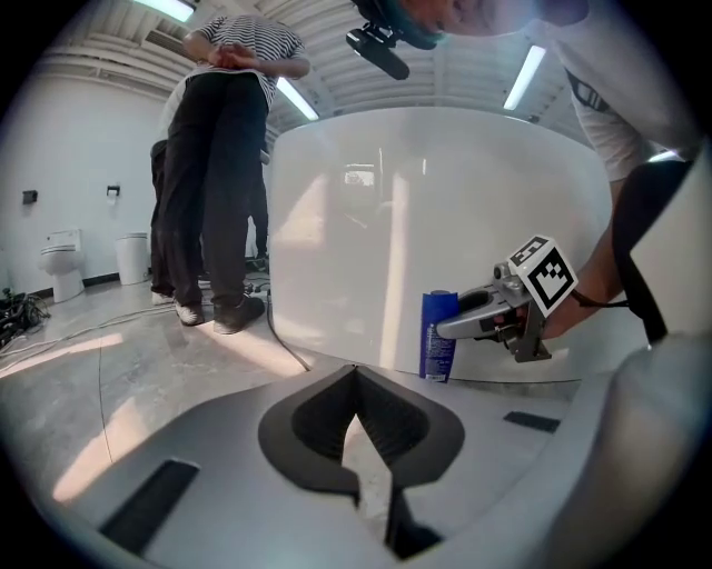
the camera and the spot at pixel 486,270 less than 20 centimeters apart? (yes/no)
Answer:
No.
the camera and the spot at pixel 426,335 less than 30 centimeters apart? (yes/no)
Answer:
Yes.
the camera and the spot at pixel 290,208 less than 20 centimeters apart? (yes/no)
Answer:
No.
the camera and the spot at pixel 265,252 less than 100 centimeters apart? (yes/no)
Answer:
No.
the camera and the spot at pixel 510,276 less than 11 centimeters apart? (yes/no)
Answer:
No.
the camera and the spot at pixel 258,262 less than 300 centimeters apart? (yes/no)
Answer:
Yes.
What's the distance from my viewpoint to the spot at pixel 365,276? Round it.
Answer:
~33 centimeters.
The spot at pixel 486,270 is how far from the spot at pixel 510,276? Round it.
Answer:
~8 centimeters.
